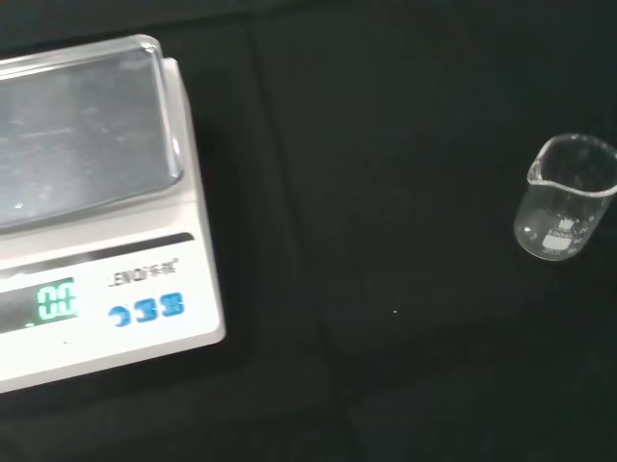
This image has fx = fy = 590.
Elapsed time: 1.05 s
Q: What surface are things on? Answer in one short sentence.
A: They are on a black, cloth-like surface.
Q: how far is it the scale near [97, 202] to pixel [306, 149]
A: 7.1 inches
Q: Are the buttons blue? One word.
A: Yes
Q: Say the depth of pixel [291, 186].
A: 18.2 inches
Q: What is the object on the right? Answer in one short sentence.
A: It is a clear glass beaker.
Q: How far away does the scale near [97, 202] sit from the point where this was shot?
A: 14.6 inches
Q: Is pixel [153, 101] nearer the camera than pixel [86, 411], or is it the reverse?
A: pixel [86, 411]
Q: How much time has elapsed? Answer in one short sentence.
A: The elapsed time is 1.05 s.
